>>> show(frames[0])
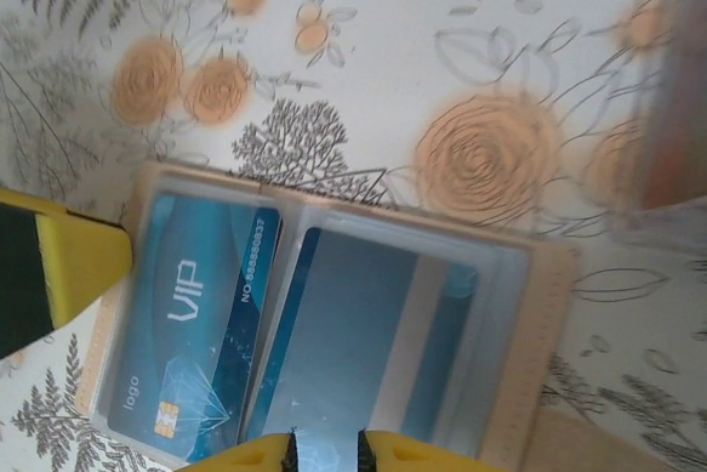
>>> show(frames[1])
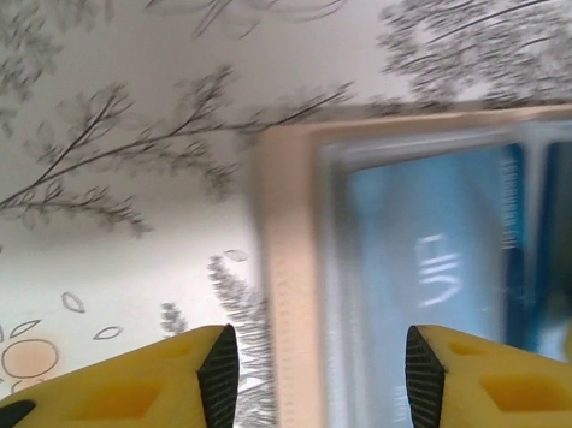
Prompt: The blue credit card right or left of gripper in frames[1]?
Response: right

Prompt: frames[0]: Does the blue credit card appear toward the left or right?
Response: left

